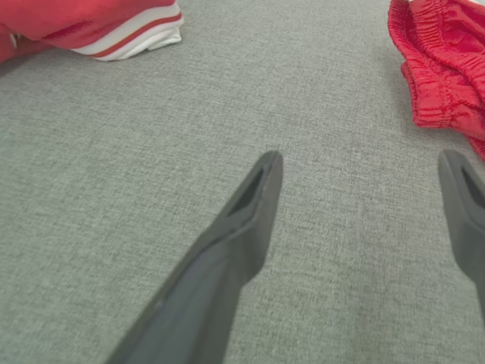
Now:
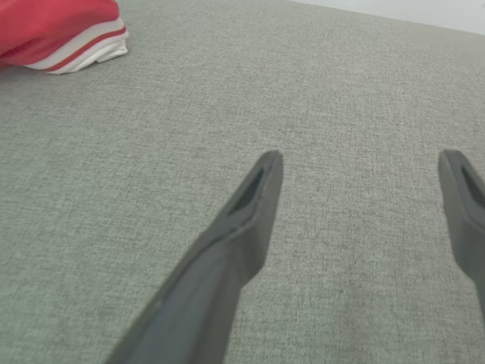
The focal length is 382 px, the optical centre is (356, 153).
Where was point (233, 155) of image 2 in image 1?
[292, 177]
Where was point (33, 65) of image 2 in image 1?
[79, 49]
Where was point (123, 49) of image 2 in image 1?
[177, 37]
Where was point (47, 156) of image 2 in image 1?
[87, 161]
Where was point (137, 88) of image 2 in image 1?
[188, 84]
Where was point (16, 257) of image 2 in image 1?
[44, 286]
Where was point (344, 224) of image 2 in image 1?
[418, 277]
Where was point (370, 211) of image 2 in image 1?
[448, 262]
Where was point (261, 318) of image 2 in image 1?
out of view
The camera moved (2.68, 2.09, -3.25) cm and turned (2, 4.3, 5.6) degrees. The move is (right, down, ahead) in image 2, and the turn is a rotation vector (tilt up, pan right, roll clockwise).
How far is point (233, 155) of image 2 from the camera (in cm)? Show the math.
Match in image 1: (292, 177)
Lens distortion: small
With the camera's turn undone = (292, 177) rotated by (-2, -4.3, -5.6) degrees = (265, 199)
Disparity in y = 199 - 155 = 44 px
Pixels from centre = 199 - 153 = 46 px
Depth = (focal length × move down - pixels from centre × move ahead) / disparity = (382 × 2.09 - 46 × (-3.25)) / 44 = (798.38 - (-149.5)) / 44 = 947.88 / 44 = 21.5 cm
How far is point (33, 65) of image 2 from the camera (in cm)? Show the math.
Match in image 1: (79, 49)
Lens distortion: too large to triangulate
Estimated depth ≈ 23.3 cm
